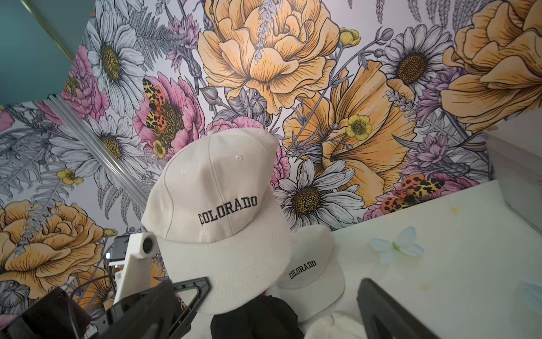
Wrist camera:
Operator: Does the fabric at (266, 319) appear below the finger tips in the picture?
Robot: Yes.
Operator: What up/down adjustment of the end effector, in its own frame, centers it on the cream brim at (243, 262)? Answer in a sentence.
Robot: For the arm to point straight at the cream brim at (243, 262), its up/down shift in the tool frame is 109 mm down.
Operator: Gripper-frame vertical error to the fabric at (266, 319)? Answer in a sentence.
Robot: The TCP, moving up or down in the end effector's frame to center on the fabric at (266, 319), needs to go 312 mm down.
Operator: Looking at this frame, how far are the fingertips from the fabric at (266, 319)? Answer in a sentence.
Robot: The gap from the gripper tips to the fabric at (266, 319) is around 348 mm.
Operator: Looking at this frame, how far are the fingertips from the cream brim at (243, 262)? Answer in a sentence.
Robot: The gap from the gripper tips to the cream brim at (243, 262) is around 157 mm.
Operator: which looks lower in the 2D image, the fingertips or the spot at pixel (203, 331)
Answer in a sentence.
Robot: The spot at pixel (203, 331) is lower in the 2D image.
